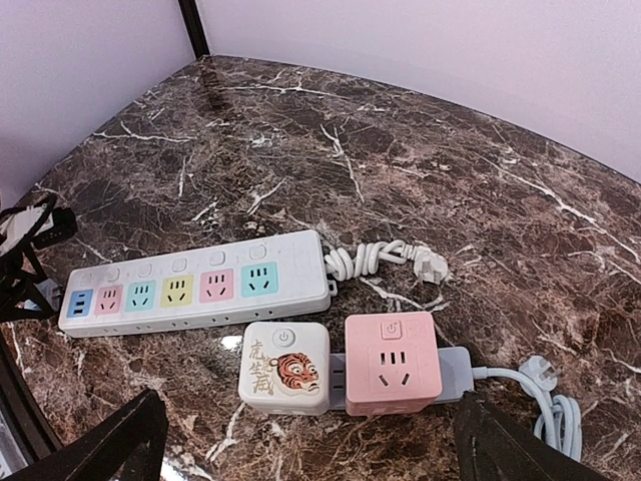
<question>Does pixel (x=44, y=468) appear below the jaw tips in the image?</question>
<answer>Yes.</answer>
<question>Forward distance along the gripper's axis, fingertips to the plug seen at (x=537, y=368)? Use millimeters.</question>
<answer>About 105 mm.</answer>
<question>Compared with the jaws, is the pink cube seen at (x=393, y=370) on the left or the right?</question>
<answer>Right, I think.</answer>
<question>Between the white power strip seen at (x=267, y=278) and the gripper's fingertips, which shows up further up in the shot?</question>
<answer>The white power strip seen at (x=267, y=278) is further up in the shot.</answer>
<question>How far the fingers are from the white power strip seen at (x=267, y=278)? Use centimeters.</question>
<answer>The white power strip seen at (x=267, y=278) is 22.3 cm away.</answer>
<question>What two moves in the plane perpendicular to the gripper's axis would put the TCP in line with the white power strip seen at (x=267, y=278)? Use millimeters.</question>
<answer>To line the gripper up with the white power strip seen at (x=267, y=278) in its own frame, it should move 41 mm left and 77 mm down.</answer>
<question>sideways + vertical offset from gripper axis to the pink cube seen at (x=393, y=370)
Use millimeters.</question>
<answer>The in-plane displacement from the gripper axis to the pink cube seen at (x=393, y=370) amounts to 49 mm right and 68 mm down.</answer>
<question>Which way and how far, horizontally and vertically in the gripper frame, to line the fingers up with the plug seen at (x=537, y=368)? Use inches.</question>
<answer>The in-plane displacement from the gripper axis to the plug seen at (x=537, y=368) amounts to 7.6 in right and 4.4 in down.</answer>
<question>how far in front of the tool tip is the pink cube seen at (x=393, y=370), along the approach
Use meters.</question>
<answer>0.082 m from the fingertips.</answer>
